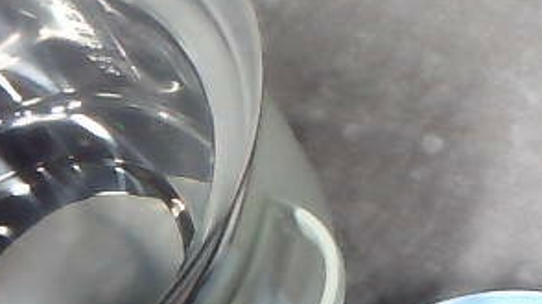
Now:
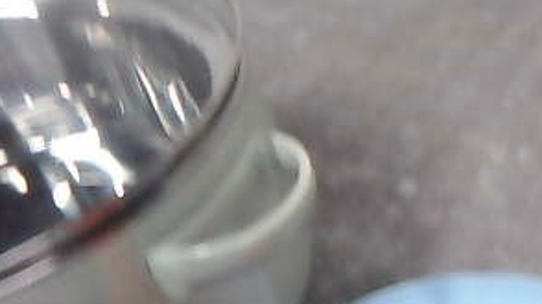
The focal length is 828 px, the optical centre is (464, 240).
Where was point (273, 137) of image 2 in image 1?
[291, 215]
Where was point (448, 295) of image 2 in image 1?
out of view
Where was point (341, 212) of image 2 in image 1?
[363, 176]
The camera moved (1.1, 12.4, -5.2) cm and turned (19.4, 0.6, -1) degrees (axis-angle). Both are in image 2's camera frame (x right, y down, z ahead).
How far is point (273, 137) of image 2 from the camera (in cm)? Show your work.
In image 1: (291, 215)
Lens distortion: small
Without the rotation = (291, 215) rotated by (-19.4, -0.6, 1) degrees = (271, 501)
Parallax in y = 501 - 137 = 364 px
Pixels from centre = 501 - 240 = 261 px
Depth = (focal length * move down - pixels from centre * move ahead) / parallax = (828 * 12.4 - 261 * (-5.2)) / 364 = (10267.2 - (-1357.2)) / 364 = 11624.4 / 364 = 31.9 cm
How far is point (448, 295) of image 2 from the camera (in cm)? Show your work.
In image 1: out of view, so can't triangulate
Depth by eye ~ 38.7 cm
